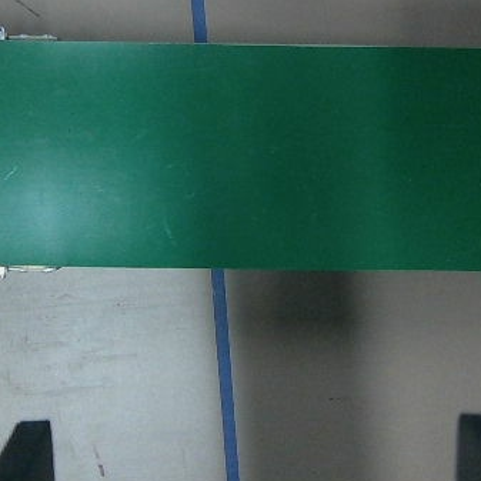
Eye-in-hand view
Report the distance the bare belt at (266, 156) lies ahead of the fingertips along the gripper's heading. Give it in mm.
About 291 millimetres, forward only.

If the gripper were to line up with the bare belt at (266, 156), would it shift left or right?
Going by the photo, right.

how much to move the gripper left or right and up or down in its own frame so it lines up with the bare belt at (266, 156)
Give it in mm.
It's 33 millimetres right and 53 millimetres up.

